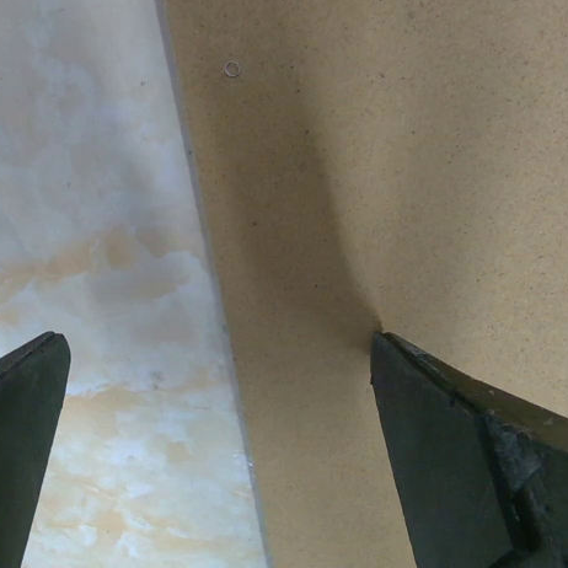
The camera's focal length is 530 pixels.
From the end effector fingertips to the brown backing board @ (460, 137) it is 8.1 cm.
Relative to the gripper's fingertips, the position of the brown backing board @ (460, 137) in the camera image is higher.
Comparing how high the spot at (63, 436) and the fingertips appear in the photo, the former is lower.
